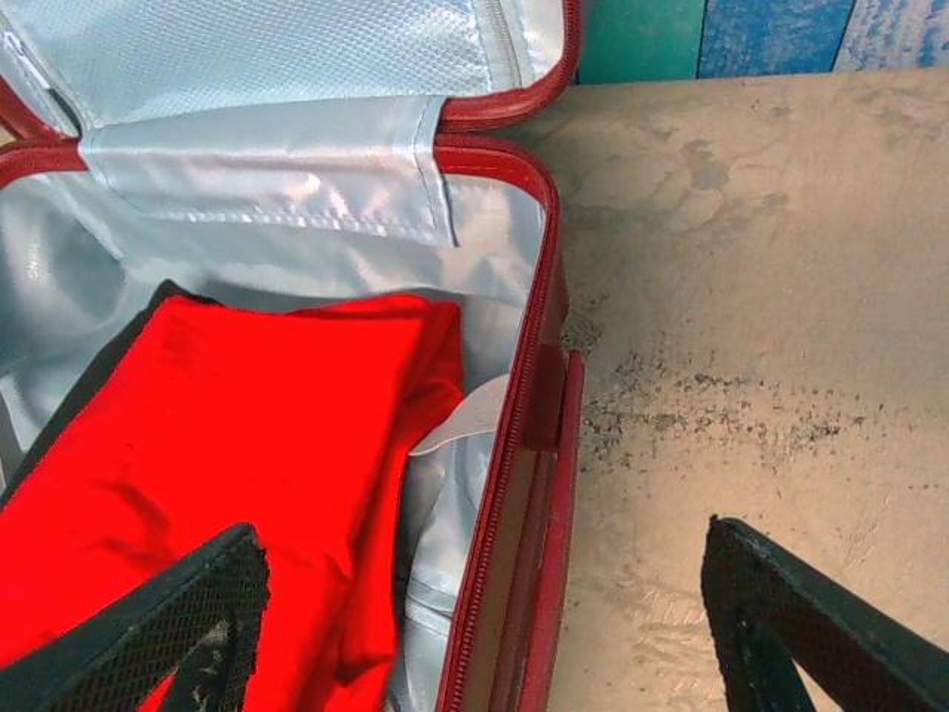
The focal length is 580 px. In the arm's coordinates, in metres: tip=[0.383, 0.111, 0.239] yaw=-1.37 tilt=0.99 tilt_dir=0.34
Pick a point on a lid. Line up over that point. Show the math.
Lid: at (83, 63)
Going straight down, the gripper lands at: (565, 614)
Gap right in the image ~ -0.283 m
Gap up in the image ~ 0.326 m
Image right, in the arm's axes = (cos(yaw), sin(yaw)) = (cos(-1.37), sin(-1.37)) = (0.199, -0.980)
Image up, in the arm's axes = (-sin(yaw), cos(yaw)) = (0.980, 0.199)
Move = gap right * image right + gap up * image up = -0.283 * (0.199, -0.980) + 0.326 * (0.980, 0.199) = (0.263, 0.342) m
Goal = tip + move = (0.383, 0.111) + (0.263, 0.342) = (0.646, 0.453) m
Length of the move = sqrt(0.263**2 + 0.342**2) = 0.431 m
Already lined up (within 0.02 m)? 0.431 >= 0.02, so no
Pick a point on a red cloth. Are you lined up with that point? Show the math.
Red cloth: at (278, 423)
Going straight down, the gripper lands at: (565, 614)
Gap right in the image ~ -0.145 m
Gap up in the image ~ 0.095 m
Image right, in the arm's axes = (cos(yaw), sin(yaw)) = (cos(-1.37), sin(-1.37)) = (0.199, -0.980)
Image up, in the arm's axes = (-sin(yaw), cos(yaw)) = (0.980, 0.199)
Move = gap right * image right + gap up * image up = -0.145 * (0.199, -0.980) + 0.095 * (0.980, 0.199) = (0.064, 0.161) m
Goal = tip + move = (0.383, 0.111) + (0.064, 0.161) = (0.447, 0.272) m
Length of the move = sqrt(0.064**2 + 0.161**2) = 0.173 m
Lined up (within 0.02 m)? 0.173 >= 0.02, so no
